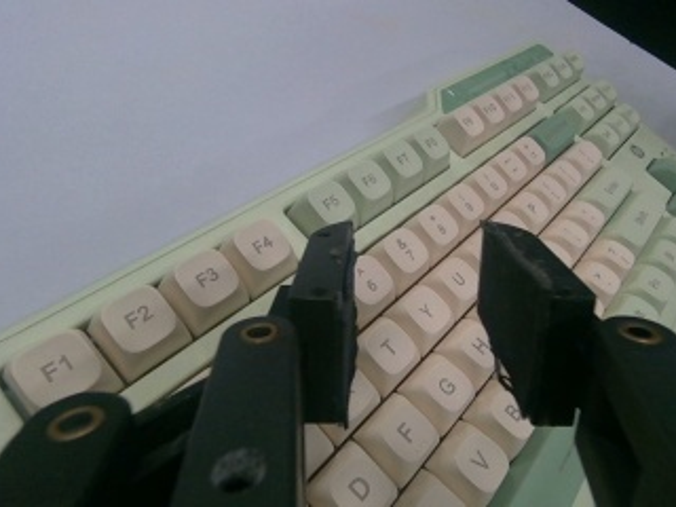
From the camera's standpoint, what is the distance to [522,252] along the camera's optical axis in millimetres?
87

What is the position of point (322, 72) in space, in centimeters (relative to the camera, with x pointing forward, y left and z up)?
(25.8, 0.8, 10.1)

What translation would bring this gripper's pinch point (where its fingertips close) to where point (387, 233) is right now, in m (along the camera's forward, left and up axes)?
(0.048, 0.001, 0.009)

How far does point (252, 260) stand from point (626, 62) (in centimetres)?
40.8

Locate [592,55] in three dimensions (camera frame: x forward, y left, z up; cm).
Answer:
(36.8, -21.4, 16.6)

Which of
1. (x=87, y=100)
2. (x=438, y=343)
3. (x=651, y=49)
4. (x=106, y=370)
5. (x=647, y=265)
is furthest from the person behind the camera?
(x=651, y=49)

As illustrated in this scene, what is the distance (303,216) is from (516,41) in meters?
0.29

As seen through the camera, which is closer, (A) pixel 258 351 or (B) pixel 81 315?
(A) pixel 258 351

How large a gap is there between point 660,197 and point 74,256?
261mm

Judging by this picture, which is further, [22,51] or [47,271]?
[22,51]

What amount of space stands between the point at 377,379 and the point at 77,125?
0.16 meters

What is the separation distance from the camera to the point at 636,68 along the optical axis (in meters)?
0.38

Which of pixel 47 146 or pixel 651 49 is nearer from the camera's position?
pixel 47 146

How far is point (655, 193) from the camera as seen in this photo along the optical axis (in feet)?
0.72

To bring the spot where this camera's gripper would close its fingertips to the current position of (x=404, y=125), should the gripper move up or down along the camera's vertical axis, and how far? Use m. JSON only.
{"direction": "up", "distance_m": 0.057}

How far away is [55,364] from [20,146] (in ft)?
0.39

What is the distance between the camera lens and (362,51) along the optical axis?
28.2 cm

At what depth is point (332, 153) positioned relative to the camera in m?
0.22

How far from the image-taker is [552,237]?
17.7 cm

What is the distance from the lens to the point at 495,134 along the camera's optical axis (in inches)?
8.21

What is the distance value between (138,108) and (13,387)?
14.2cm

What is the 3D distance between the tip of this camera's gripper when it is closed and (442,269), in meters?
0.04

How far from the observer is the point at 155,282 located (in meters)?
0.12

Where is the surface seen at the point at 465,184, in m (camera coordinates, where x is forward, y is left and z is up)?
(0.174, -0.049, 0.026)

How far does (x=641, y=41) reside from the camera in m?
0.43

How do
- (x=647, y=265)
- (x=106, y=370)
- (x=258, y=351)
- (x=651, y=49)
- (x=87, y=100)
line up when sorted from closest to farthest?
1. (x=258, y=351)
2. (x=106, y=370)
3. (x=647, y=265)
4. (x=87, y=100)
5. (x=651, y=49)

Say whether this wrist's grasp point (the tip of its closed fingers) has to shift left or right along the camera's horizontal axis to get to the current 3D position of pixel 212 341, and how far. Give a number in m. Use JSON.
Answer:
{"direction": "left", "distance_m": 0.051}
